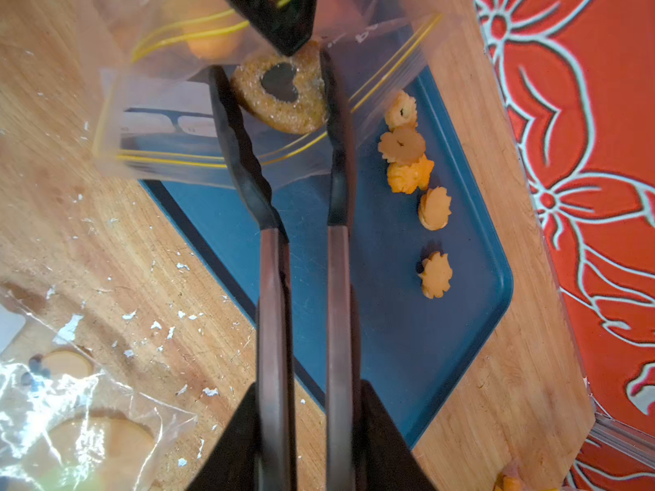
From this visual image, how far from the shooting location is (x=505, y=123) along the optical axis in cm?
36.4

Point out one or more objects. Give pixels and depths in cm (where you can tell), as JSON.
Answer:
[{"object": "blue tray", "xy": [394, 340], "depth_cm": 29.0}, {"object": "brown ring cookie", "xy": [287, 117]}]

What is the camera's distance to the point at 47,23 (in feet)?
0.492

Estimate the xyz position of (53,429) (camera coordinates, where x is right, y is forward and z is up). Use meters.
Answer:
(-0.172, 0.164, -0.107)

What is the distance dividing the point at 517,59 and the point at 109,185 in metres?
0.458

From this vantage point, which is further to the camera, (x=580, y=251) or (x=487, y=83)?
(x=580, y=251)

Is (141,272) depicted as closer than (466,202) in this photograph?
Yes

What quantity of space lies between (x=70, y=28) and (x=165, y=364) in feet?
0.692

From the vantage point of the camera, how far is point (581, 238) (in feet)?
1.384

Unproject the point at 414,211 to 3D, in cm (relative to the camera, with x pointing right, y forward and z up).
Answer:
(9.0, 29.4, 3.4)

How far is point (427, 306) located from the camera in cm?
31.1

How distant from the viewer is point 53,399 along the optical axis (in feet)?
0.534

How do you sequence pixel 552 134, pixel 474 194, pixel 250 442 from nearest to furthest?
pixel 250 442 < pixel 474 194 < pixel 552 134

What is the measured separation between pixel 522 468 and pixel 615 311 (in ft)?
0.851

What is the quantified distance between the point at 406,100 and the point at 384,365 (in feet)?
0.803

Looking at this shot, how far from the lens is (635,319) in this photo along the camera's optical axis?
0.433 meters

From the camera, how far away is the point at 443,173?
0.312 m

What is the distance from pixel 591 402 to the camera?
53.3cm
